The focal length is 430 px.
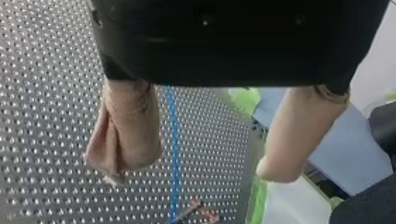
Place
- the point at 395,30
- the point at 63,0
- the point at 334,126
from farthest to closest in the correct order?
the point at 395,30, the point at 334,126, the point at 63,0

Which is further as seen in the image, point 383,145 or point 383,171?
point 383,145

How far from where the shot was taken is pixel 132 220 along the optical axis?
588mm

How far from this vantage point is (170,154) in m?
0.747

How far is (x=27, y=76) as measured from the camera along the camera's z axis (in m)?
0.607

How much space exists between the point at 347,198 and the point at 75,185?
859 mm

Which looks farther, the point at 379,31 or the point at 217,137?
the point at 379,31

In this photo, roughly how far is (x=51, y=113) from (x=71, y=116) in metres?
0.033

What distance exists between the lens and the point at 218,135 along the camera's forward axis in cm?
91.1

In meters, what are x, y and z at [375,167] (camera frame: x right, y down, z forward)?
(0.561, 0.174, 1.361)

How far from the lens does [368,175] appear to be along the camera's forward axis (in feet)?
4.237

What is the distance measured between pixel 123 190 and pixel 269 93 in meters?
0.673

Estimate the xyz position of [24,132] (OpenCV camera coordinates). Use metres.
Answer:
(-0.221, 0.027, 0.543)

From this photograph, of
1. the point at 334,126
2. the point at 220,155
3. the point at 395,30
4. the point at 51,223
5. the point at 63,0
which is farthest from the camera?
the point at 395,30

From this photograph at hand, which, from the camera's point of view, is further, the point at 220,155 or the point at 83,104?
the point at 220,155

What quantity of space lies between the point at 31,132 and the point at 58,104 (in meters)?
0.078

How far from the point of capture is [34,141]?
1.795 feet

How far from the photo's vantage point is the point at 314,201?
108.4 cm

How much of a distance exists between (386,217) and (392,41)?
2.853 ft

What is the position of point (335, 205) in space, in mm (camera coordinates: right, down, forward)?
(374, 252, 1161)

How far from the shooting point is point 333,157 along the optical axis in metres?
1.228

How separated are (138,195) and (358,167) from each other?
873 millimetres

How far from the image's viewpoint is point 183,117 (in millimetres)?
853
